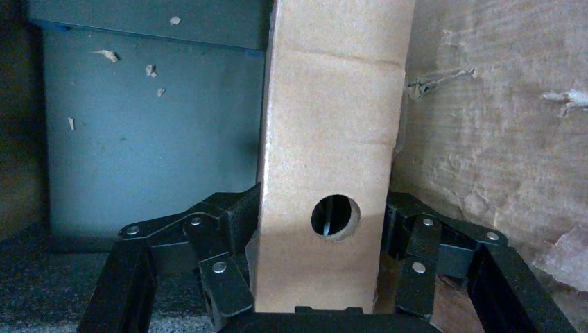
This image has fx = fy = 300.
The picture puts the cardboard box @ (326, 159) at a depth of 12.0 centimeters.
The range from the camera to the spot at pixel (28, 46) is 21.1 centimeters.
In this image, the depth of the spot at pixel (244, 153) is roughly 26.2 centimeters.
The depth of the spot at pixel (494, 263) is 9.2 centimeters.
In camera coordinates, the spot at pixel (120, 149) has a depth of 24.1 centimeters.
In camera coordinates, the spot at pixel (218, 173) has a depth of 26.2 centimeters.
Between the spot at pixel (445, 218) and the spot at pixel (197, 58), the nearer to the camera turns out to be the spot at pixel (445, 218).
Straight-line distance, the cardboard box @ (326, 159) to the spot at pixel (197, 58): 16.8 centimeters.
